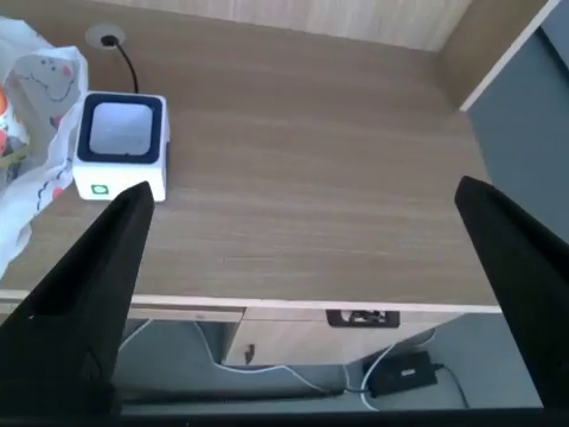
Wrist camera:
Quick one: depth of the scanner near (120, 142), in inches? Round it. 17 in
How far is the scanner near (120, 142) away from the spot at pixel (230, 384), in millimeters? 837 mm
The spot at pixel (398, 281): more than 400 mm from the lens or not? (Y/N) Y
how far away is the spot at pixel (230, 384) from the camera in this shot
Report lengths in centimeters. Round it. 106 cm
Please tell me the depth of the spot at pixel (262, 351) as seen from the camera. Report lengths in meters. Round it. 0.78 m
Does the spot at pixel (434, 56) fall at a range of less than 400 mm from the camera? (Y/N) N
